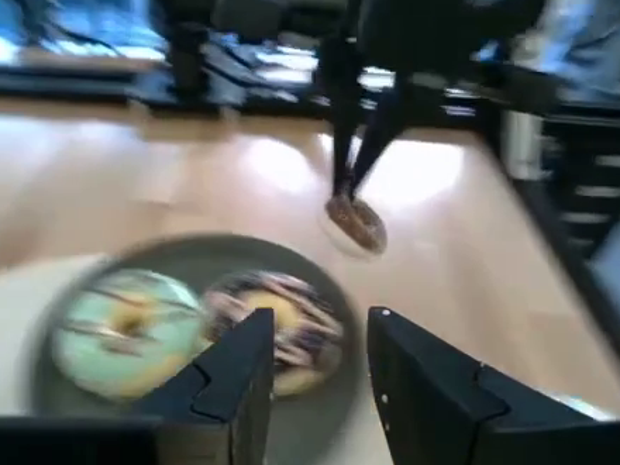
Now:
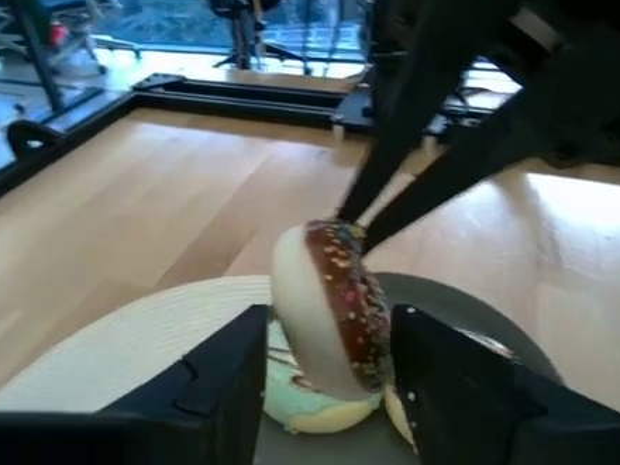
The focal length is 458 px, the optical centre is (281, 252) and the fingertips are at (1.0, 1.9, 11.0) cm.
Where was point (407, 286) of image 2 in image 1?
[218, 242]
